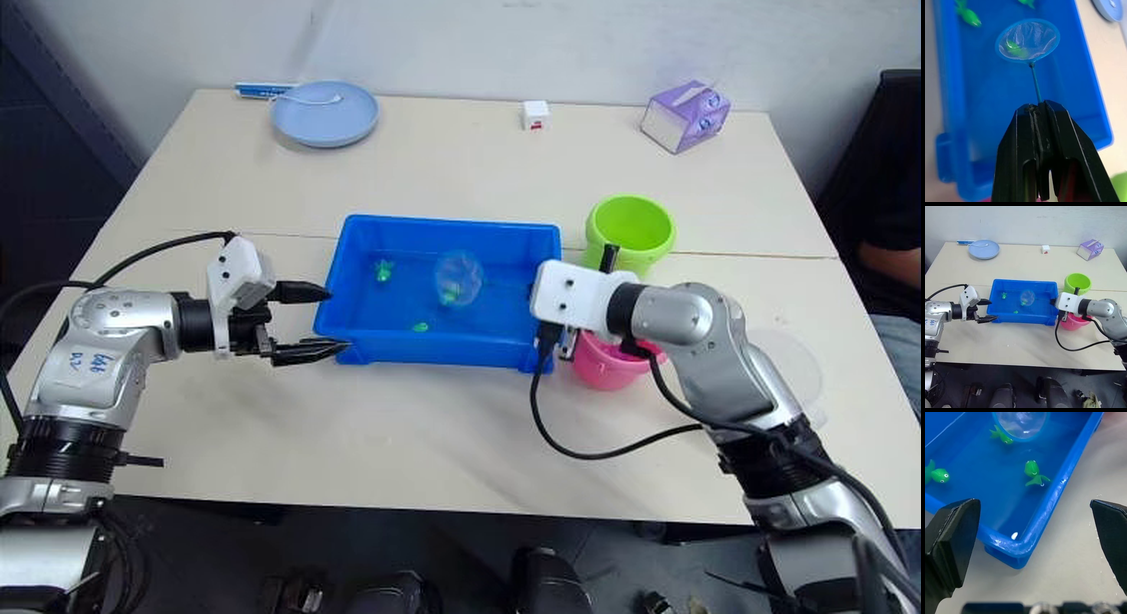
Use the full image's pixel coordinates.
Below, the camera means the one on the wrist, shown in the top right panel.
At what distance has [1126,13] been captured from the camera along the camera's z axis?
54.9 cm

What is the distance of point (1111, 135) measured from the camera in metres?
0.225

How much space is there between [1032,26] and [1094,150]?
0.167 m

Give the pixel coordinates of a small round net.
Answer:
(1028, 41)

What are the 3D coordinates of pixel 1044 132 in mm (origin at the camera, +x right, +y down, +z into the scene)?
(8, 13, 69)

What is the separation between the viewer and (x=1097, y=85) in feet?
0.745

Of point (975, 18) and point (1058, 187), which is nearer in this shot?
point (1058, 187)

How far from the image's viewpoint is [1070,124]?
0.219ft

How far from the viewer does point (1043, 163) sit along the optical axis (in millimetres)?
61

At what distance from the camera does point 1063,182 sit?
61 millimetres

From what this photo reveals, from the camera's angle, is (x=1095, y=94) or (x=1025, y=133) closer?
(x=1025, y=133)

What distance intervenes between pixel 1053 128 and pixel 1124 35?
2.105ft

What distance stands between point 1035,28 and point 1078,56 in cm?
8.2

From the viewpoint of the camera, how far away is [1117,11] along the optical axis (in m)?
0.511

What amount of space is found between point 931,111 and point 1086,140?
0.162 meters

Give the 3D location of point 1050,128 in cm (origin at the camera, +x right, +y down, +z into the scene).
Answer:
(1.0, 1.2, 7.0)

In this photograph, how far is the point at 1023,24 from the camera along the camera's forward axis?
18.8cm

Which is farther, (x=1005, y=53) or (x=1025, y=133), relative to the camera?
(x=1005, y=53)
